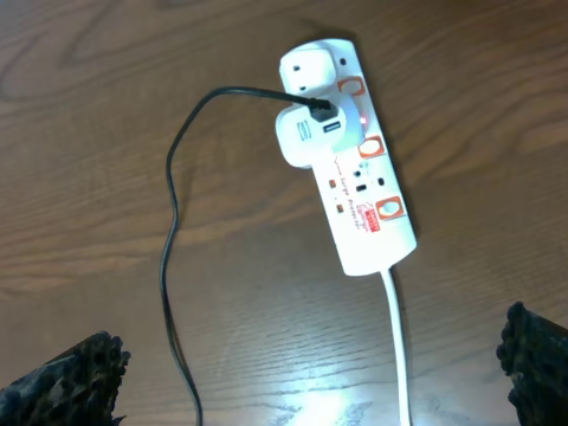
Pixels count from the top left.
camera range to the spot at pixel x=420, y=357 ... 335 mm
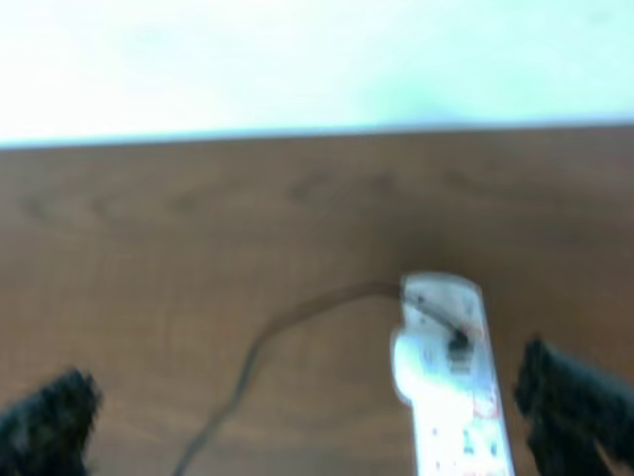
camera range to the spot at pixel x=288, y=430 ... 356 mm
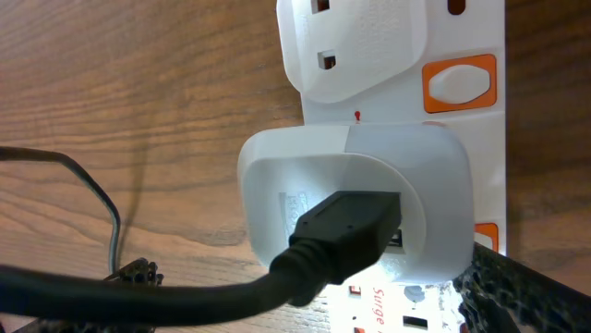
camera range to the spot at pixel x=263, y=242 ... 97 mm
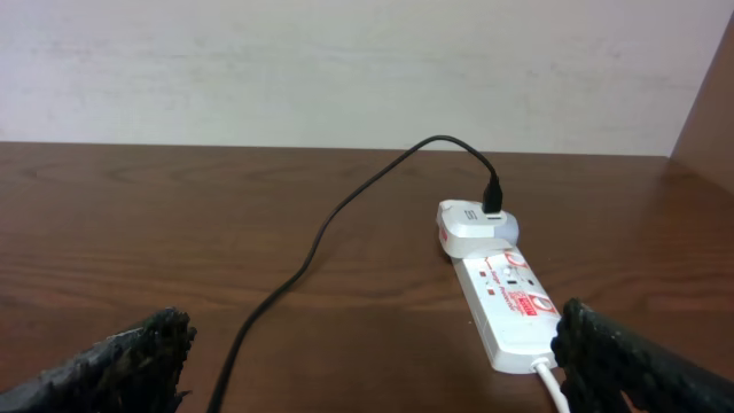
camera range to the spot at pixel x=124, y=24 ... 515 mm
